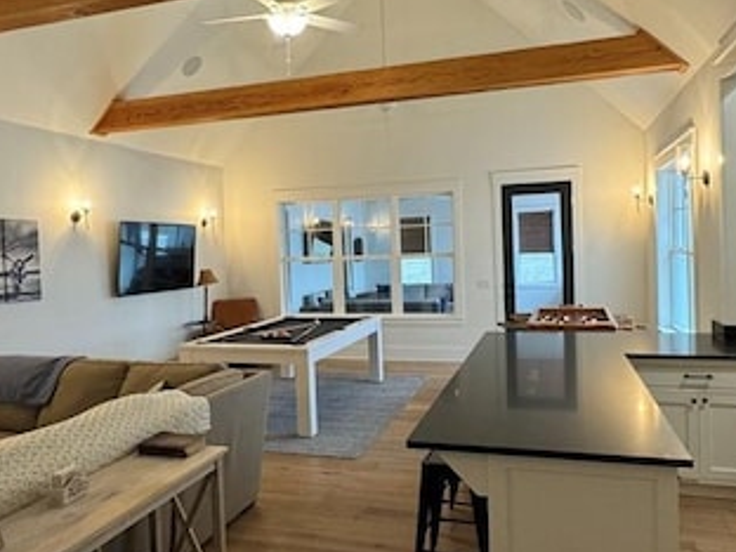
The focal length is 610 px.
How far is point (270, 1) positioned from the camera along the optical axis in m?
4.12

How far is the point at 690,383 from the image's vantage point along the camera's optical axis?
353cm

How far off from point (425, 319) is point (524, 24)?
3.75 meters

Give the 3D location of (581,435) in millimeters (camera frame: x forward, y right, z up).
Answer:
(2050, 705, -525)

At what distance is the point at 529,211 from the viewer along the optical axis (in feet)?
25.7

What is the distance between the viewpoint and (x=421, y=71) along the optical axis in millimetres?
5668

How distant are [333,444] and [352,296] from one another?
400cm

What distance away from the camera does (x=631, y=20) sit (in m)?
4.46

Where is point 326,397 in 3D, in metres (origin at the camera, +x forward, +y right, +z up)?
(6.23, -0.43, -1.23)

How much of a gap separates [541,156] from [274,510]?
565 cm

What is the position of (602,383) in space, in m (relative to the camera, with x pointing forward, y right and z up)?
(2.77, 1.05, -0.48)

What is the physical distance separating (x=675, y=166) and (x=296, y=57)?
4.85 m

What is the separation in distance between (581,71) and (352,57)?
11.7 ft

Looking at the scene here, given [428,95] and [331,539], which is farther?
[428,95]

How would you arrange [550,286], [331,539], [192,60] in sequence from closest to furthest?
1. [331,539]
2. [192,60]
3. [550,286]

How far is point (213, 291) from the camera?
862cm

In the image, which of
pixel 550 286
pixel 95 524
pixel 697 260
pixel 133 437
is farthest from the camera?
pixel 550 286

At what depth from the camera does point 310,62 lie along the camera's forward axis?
8.04m

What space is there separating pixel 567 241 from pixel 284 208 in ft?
12.7

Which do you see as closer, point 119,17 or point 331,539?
point 331,539

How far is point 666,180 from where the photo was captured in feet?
20.3

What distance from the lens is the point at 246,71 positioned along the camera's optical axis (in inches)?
297

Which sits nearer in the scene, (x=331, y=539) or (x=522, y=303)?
(x=331, y=539)
